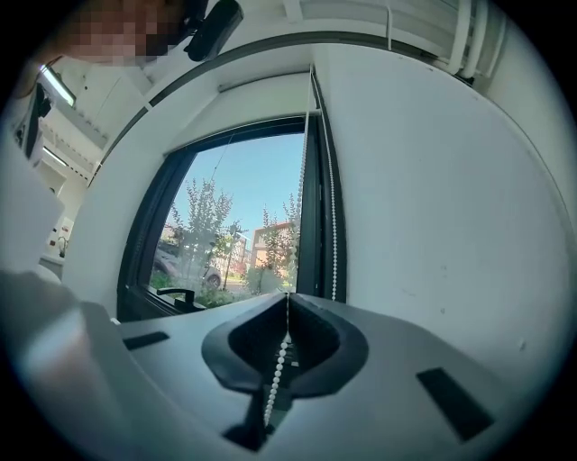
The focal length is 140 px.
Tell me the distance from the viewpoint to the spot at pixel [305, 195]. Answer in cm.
31.7 cm
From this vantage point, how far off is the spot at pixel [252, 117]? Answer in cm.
40.8 cm
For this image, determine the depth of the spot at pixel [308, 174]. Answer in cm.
34.0 cm
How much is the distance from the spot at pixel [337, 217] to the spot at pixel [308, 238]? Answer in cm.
7.2 cm
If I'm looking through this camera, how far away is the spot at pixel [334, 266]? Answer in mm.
215 mm
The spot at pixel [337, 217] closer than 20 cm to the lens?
no
